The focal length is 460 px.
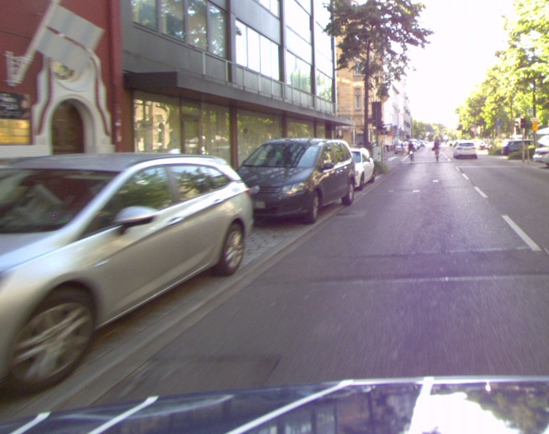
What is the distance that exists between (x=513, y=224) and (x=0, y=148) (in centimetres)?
913

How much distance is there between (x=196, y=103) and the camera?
50.7 ft

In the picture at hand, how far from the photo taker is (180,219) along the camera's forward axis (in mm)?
5284

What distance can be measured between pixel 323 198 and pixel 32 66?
5.79m

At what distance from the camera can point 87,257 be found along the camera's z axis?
13.5 ft

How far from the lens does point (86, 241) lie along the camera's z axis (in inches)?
166

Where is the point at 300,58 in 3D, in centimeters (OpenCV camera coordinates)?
(146, -878, 2568)

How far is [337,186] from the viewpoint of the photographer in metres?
10.7

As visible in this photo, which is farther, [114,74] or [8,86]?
[114,74]

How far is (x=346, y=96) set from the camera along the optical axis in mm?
51050

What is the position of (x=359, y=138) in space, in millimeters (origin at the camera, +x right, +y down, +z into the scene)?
(9960, -9132, 54106)

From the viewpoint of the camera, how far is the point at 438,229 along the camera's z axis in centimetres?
839

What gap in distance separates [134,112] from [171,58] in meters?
2.34

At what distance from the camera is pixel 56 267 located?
12.8 feet

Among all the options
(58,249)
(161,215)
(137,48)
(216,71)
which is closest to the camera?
(58,249)

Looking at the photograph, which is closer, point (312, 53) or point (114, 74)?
point (114, 74)

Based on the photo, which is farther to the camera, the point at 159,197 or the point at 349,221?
the point at 349,221

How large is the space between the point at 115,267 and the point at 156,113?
10234 mm

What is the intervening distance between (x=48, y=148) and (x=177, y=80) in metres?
2.94

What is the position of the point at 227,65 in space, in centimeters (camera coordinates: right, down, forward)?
(-129, -459, 1468)

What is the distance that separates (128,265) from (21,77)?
6.79 meters

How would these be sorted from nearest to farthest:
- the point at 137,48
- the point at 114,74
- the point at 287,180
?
the point at 287,180
the point at 114,74
the point at 137,48

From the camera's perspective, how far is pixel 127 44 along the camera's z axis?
12.4 meters
